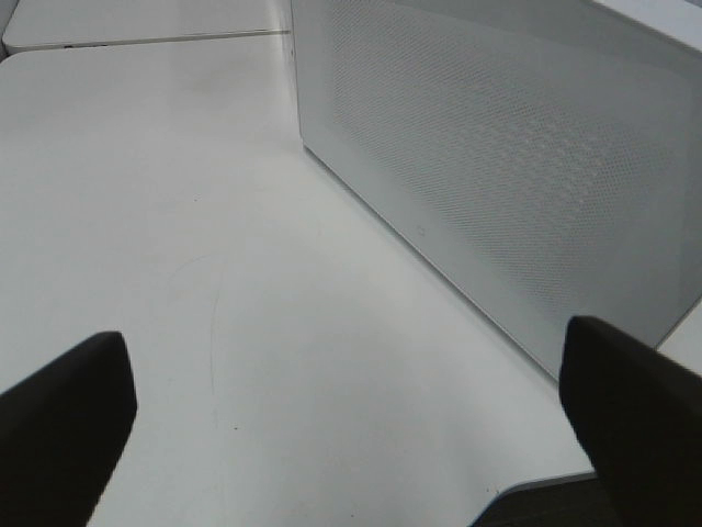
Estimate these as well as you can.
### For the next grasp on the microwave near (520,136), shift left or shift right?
right

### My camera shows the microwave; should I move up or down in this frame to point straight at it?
up

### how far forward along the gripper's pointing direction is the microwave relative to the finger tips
19.7 centimeters

